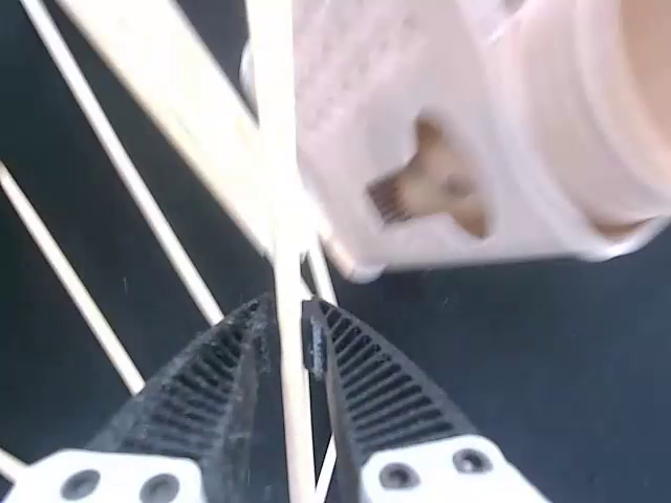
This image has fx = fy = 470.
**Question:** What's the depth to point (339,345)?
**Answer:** ~112 millimetres

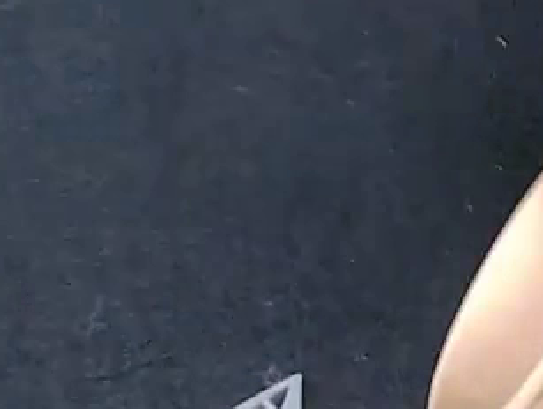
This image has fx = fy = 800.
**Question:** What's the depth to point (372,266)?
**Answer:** ~183 millimetres

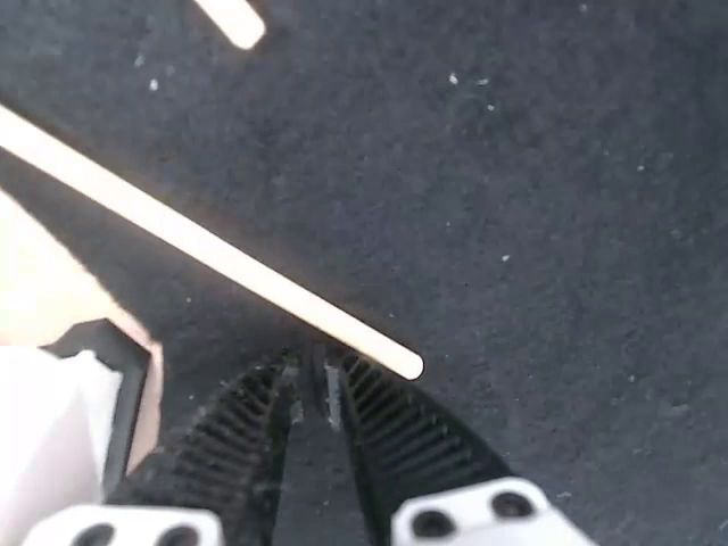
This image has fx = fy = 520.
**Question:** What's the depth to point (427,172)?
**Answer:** ~97 millimetres

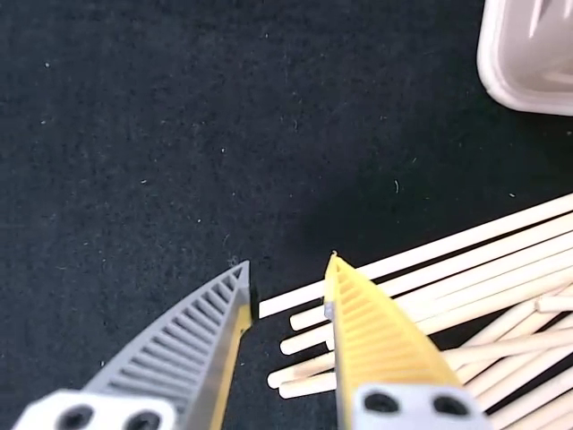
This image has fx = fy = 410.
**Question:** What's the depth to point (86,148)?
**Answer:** ~152 millimetres

